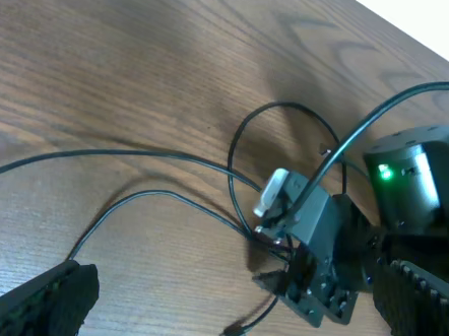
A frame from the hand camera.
The small plug @ (234, 332) closer than 230 mm to the fingertips?
No
